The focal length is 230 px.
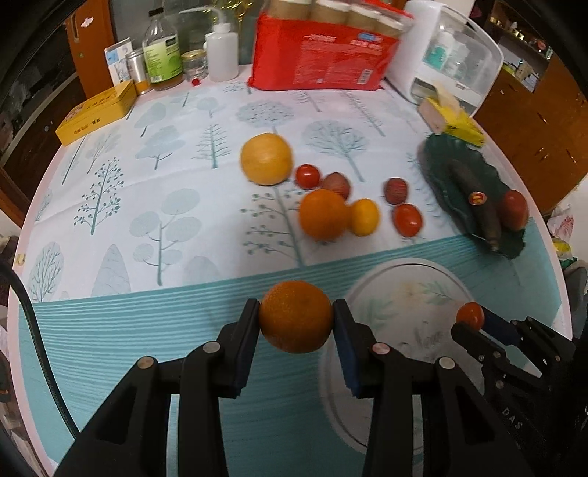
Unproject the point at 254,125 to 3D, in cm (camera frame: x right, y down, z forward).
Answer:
(-5.2, -17.1, 27.5)

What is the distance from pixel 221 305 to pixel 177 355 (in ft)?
0.19

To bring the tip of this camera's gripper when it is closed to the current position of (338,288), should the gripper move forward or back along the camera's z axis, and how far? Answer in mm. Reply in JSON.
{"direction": "forward", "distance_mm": 60}

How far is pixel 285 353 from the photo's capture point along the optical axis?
163 millimetres

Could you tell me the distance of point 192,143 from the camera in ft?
0.82

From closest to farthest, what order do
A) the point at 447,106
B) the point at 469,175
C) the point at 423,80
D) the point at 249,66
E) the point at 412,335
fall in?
the point at 412,335, the point at 469,175, the point at 447,106, the point at 423,80, the point at 249,66

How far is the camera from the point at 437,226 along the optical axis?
0.771 ft

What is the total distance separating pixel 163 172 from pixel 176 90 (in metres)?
0.25

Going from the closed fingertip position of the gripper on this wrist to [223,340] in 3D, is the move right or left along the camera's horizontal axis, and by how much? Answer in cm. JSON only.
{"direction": "left", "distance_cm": 2.7}

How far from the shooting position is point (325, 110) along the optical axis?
12.27 inches

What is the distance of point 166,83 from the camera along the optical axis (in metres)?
0.31

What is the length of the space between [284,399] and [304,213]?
0.15 meters

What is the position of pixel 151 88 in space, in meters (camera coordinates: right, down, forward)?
(-0.307, -0.348, 0.323)

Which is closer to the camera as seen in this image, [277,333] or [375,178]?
[277,333]

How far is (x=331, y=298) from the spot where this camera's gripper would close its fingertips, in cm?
6.5

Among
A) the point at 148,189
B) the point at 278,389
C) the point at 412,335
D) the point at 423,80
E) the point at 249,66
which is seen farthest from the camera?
the point at 249,66

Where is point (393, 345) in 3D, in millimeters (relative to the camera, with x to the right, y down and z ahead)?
(89, 85, 172)

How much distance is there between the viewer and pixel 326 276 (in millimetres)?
194

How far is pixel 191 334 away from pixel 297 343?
107 mm

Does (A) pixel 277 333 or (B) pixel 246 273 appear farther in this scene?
(B) pixel 246 273

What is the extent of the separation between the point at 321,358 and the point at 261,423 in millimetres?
73

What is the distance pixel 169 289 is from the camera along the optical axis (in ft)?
0.57

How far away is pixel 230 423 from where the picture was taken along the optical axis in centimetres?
13.2

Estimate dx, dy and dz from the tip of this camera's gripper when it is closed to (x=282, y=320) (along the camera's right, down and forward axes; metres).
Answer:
(-0.004, -0.002, -0.032)

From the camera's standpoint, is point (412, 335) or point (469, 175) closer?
point (412, 335)

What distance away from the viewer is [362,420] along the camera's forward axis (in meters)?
0.14

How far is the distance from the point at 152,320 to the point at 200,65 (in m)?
0.47
